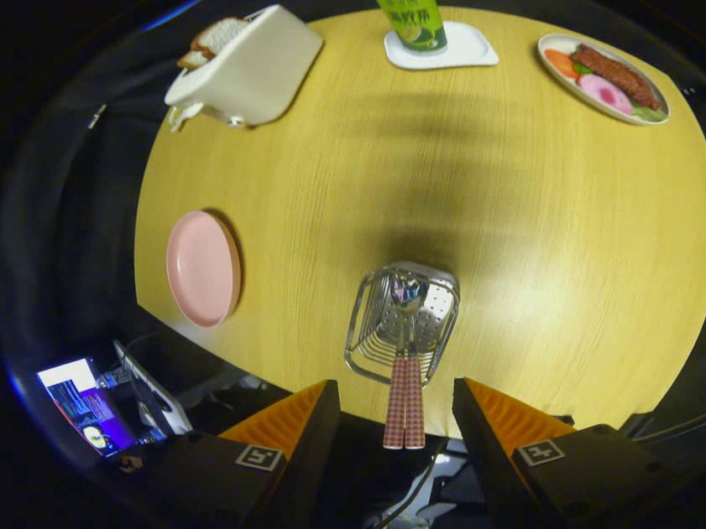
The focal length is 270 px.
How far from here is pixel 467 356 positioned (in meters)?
0.270

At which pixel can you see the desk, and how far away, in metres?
(541,245), 0.227 metres

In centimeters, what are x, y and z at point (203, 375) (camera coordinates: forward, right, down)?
(117.4, -80.5, 62.8)

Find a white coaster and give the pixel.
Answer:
(469, 48)

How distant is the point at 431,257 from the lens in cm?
27.8

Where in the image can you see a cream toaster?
[255, 69]

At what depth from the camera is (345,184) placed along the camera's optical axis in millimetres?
313

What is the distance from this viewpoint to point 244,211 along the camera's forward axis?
1.269 ft

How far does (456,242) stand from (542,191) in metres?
0.112

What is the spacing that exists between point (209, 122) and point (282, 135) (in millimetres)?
245

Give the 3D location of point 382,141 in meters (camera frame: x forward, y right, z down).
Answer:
(0.289, 0.029, -0.164)

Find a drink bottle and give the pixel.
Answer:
(409, 10)

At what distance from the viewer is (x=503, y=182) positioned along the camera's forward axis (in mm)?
238

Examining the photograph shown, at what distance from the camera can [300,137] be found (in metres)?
0.335

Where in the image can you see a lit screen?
(83,404)

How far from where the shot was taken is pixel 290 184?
0.347 m

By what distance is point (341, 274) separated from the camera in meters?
0.326

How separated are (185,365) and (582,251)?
1.565 m

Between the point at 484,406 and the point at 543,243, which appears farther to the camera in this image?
the point at 543,243

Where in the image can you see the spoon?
[407, 303]

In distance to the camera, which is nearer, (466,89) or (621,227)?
(621,227)

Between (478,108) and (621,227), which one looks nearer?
(621,227)

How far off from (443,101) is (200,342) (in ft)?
2.047
